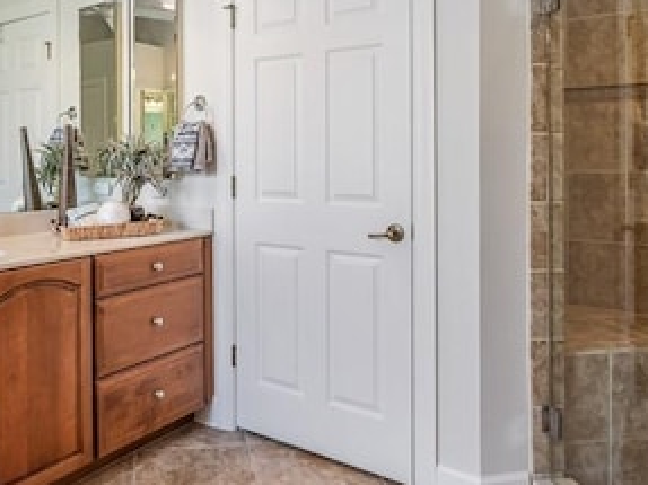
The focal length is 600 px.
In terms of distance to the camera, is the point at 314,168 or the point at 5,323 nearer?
the point at 5,323

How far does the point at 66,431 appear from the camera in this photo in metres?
2.10

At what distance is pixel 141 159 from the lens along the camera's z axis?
8.57ft

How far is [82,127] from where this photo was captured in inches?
102

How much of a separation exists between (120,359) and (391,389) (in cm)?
102

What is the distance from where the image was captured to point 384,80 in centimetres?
219

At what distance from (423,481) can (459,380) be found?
1.32ft

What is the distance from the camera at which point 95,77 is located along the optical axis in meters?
2.63

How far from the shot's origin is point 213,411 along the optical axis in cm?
279

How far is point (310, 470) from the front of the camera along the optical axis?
97.3 inches

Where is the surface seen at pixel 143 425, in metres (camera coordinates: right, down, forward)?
(-0.73, 0.71, 2.41)

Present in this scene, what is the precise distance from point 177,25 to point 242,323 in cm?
141

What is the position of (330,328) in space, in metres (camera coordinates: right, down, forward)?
(0.01, 0.32, 2.46)

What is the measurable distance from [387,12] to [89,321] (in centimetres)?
157

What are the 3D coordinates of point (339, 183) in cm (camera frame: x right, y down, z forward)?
(5, -24, 235)

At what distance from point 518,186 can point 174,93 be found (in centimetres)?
156

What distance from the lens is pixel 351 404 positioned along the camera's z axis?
2.45 m

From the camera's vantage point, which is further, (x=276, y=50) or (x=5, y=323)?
(x=276, y=50)

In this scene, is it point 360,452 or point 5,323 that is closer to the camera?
point 5,323

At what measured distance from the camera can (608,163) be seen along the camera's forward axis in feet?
8.10

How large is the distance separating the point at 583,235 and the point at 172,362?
1.72 m
